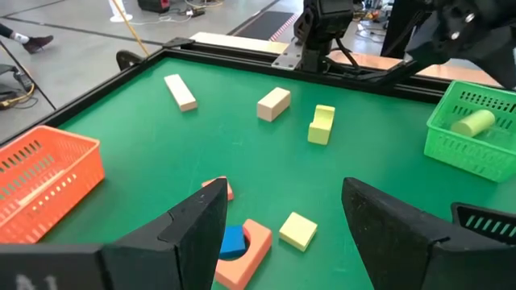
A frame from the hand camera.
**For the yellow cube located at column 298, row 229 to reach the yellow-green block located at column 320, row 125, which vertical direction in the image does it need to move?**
Up.

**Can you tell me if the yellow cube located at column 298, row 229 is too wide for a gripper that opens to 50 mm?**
No.

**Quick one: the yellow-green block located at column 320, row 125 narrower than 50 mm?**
Yes.

